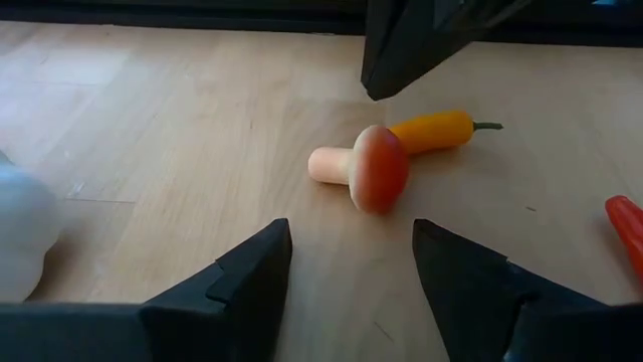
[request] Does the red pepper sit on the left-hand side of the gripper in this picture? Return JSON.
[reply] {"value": false}
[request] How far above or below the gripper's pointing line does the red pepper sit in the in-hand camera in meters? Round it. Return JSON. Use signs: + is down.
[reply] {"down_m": -0.01}
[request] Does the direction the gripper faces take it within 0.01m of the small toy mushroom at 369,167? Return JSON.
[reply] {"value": false}
